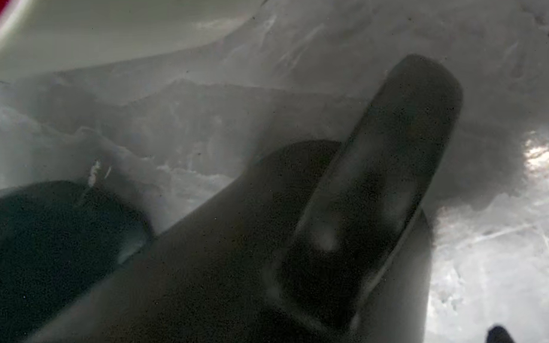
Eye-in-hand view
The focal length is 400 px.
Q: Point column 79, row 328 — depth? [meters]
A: 0.077
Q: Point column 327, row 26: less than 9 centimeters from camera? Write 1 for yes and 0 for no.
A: 0
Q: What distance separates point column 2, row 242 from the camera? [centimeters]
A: 15.0
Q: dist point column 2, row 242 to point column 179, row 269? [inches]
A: 3.4
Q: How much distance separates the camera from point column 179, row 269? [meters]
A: 0.085
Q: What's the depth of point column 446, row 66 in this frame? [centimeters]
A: 12.0
